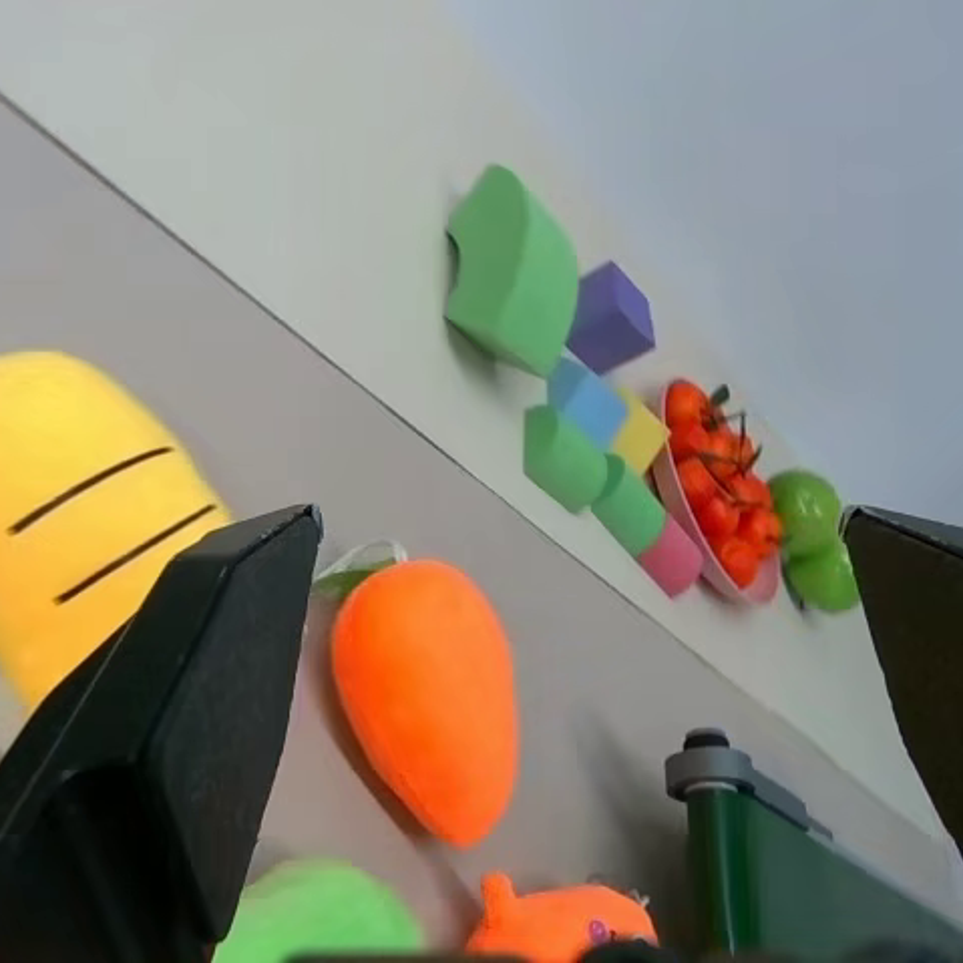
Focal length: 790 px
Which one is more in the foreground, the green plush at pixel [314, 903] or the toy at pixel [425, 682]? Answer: the green plush
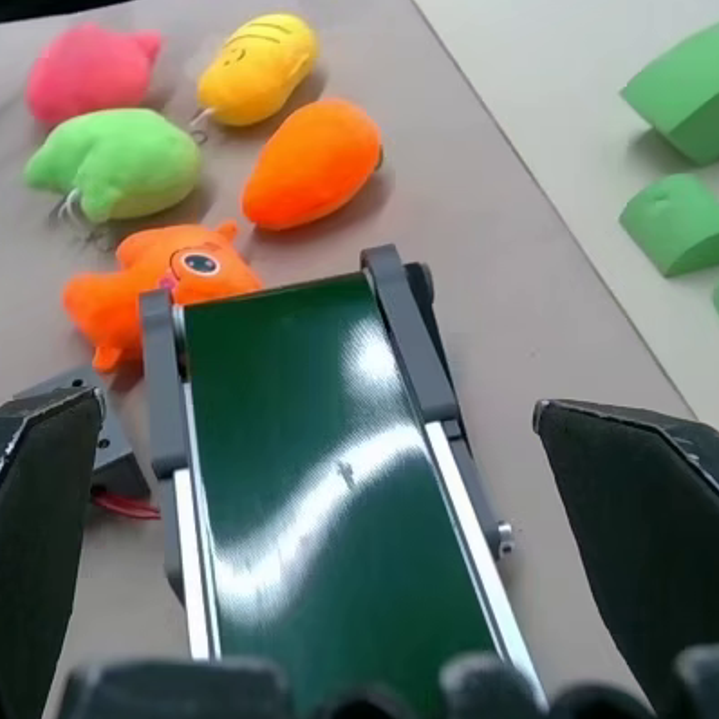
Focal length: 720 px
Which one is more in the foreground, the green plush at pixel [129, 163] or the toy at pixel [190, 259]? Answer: the toy
